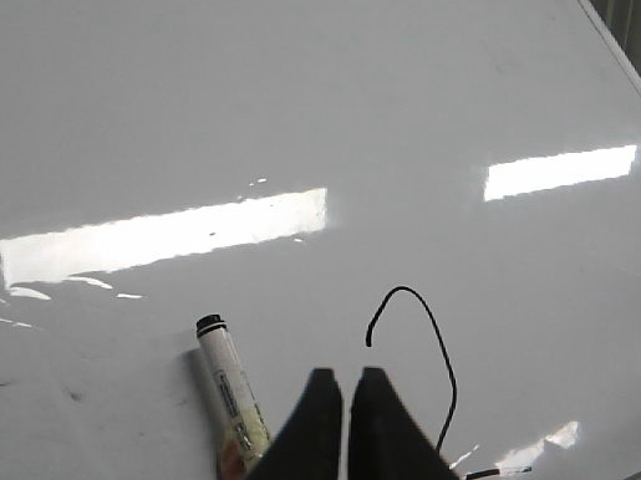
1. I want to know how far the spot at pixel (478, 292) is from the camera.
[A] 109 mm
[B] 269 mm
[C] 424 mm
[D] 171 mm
C
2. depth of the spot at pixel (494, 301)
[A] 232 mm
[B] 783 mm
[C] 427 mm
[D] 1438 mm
C
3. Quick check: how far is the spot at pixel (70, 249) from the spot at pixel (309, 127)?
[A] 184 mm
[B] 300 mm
A
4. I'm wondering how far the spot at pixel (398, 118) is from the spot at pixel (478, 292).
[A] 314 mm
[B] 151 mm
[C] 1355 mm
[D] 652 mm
B
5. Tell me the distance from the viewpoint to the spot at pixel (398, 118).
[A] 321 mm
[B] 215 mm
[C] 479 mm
C
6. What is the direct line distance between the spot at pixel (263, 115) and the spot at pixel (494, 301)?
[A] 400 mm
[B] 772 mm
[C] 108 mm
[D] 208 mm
D
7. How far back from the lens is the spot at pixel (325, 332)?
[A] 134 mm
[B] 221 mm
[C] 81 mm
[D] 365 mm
D
